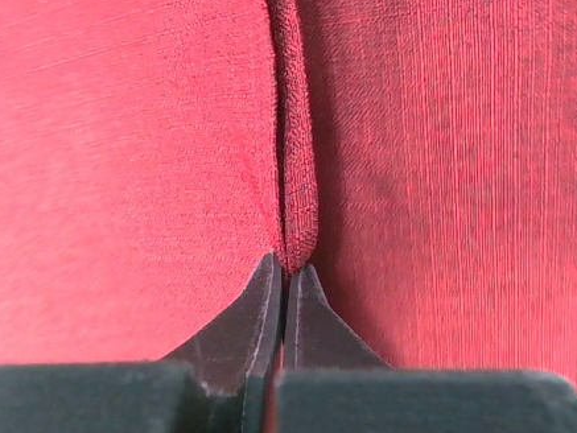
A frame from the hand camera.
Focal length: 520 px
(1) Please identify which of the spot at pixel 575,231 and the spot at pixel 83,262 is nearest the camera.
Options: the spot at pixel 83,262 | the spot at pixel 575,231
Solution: the spot at pixel 575,231
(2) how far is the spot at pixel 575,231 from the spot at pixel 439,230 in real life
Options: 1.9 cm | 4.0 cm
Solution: 4.0 cm
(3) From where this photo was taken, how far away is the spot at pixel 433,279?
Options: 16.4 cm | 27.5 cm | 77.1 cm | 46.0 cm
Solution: 16.4 cm
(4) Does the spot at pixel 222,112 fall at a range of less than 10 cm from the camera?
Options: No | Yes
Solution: No
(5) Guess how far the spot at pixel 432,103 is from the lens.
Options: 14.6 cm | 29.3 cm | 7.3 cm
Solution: 14.6 cm
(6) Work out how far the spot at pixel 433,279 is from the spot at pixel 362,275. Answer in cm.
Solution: 2.3 cm
